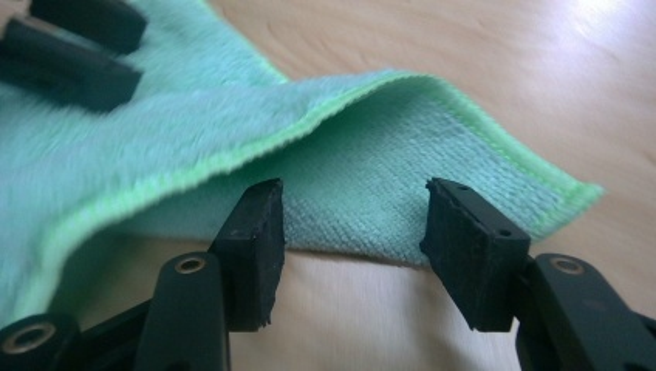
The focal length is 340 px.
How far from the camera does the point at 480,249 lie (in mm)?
71

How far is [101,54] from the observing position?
105 millimetres

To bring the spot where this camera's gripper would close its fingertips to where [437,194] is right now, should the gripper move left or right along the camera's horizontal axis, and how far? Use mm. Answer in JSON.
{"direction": "right", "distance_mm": 20}

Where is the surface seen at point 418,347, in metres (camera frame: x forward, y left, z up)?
(0.097, -0.027, -0.047)

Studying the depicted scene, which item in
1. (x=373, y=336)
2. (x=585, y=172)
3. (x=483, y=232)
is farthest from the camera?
(x=585, y=172)

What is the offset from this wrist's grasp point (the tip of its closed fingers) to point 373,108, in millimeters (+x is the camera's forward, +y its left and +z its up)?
(5, -7, 35)

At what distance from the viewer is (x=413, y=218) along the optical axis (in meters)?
0.097

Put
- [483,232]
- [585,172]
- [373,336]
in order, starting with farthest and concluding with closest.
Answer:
[585,172], [373,336], [483,232]

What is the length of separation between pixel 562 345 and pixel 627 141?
0.114 metres

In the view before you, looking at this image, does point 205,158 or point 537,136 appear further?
point 537,136

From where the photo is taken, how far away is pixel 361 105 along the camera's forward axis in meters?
0.119

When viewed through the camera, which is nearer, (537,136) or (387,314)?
(387,314)

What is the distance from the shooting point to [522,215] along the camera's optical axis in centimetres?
9.5

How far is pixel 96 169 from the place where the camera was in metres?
0.106

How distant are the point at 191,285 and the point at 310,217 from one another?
1.67 inches

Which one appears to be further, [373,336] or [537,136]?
[537,136]

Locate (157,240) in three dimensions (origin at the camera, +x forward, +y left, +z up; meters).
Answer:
(0.100, 0.051, -0.016)

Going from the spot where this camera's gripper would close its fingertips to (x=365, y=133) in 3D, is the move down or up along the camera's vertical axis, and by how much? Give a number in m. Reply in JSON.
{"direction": "up", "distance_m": 0.026}

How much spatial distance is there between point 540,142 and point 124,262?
15.8 centimetres

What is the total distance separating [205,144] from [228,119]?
1.3cm

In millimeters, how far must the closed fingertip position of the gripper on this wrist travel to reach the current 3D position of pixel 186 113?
71

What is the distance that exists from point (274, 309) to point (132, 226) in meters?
0.050

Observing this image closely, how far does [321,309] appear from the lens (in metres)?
0.103

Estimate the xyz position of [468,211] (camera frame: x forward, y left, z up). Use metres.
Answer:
(0.077, -0.033, -0.006)

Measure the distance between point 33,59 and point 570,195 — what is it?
0.544 feet

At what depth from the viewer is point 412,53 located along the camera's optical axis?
15.4 cm

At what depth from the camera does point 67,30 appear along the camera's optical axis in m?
0.145
